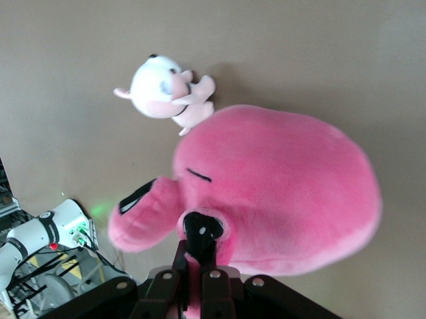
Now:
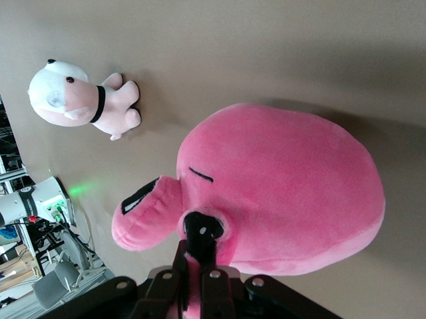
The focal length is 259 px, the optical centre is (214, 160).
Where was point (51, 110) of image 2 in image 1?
[160, 100]
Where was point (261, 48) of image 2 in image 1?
[361, 26]
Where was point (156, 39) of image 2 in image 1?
[241, 34]
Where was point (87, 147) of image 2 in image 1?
[129, 155]
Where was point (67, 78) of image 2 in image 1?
[171, 70]
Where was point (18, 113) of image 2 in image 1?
[19, 139]
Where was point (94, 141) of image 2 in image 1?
[141, 146]
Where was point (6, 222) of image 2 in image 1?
[29, 253]
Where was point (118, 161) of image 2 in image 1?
hidden
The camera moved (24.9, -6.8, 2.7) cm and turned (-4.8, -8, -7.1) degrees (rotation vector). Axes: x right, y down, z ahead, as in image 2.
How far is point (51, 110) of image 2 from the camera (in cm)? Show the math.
Match in image 1: (160, 100)
Lens distortion: small
Corrected for the turn = (160, 100) rotated by (4.8, 8, 7.1) degrees = (205, 74)
Shift in x = 205 - 51 = 154 px
Pixels from centre = 205 - 214 = -9 px
Depth = (focal length * move right - pixels from centre * move ahead) / shift = (259 * 24.9 - (-9) * 2.7) / 154 = (6449.1 - (-24.3)) / 154 = 6473.4 / 154 = 42.0 cm
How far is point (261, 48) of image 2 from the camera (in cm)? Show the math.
Match in image 1: (361, 26)
Lens distortion: small
Corrected for the turn = (361, 26) rotated by (4.8, 8, 7.1) degrees = (443, 6)
Shift in x = 443 - 261 = 182 px
Pixels from centre = 443 - 214 = 229 px
Depth = (focal length * move right - pixels from centre * move ahead) / shift = (259 * 24.9 - 229 * 2.7) / 182 = (6449.1 - 618.3) / 182 = 5830.8 / 182 = 32.0 cm
